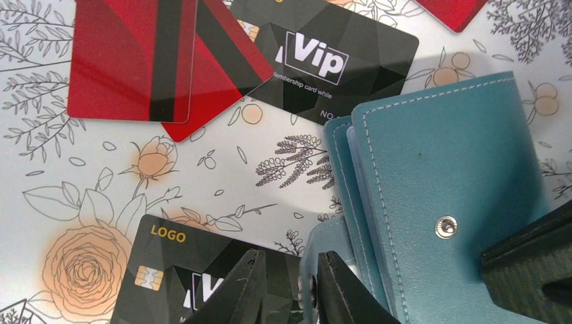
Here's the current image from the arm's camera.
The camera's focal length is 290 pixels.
straight-line distance the card holder at pixel column 445, row 162 to point column 11, row 92 ... 185 mm
straight-line distance point column 100, row 151 to point column 115, row 207 ... 26 mm
straight-line distance point column 497, row 192 to point column 359, row 75 ... 72 mm
straight-line distance point column 141, row 271 to point column 373, row 66 ... 136 mm
farther from lens, point column 373, row 66 or point column 497, row 192 ... point column 373, row 66
the card holder at pixel column 445, row 162 depth from viewpoint ... 108 mm
point column 359, row 75 camera range ... 130 mm
camera-to-point column 100, row 151 distance ... 128 mm
